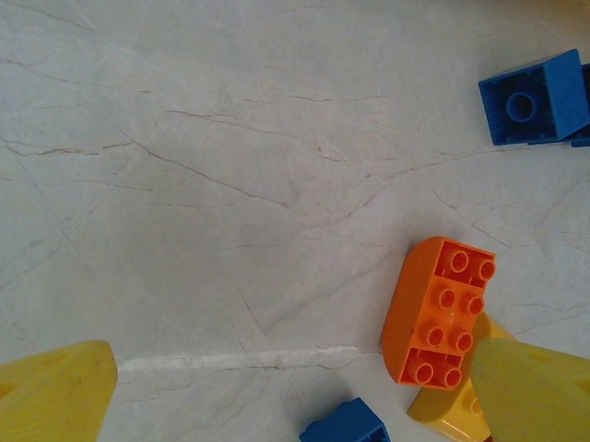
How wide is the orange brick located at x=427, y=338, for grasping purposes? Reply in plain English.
The true width of the orange brick located at x=427, y=338 is 3.6 cm.
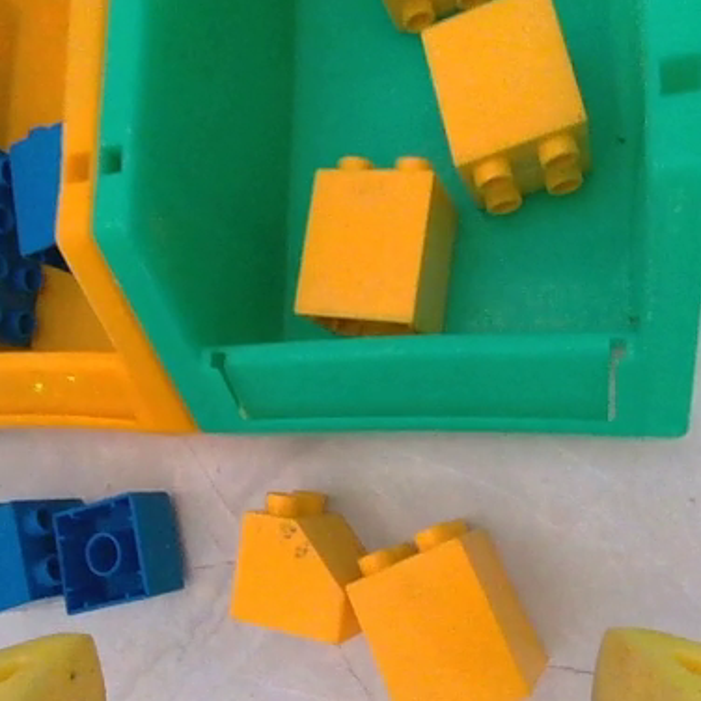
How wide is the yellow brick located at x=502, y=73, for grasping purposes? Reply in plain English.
The true width of the yellow brick located at x=502, y=73 is 3.2 cm.
